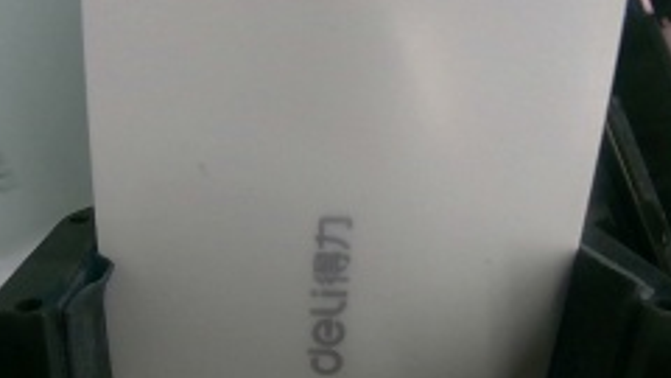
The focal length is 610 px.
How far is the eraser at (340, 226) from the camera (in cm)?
8.2
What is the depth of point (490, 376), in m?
0.087
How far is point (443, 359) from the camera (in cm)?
8.6
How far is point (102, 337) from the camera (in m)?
0.085
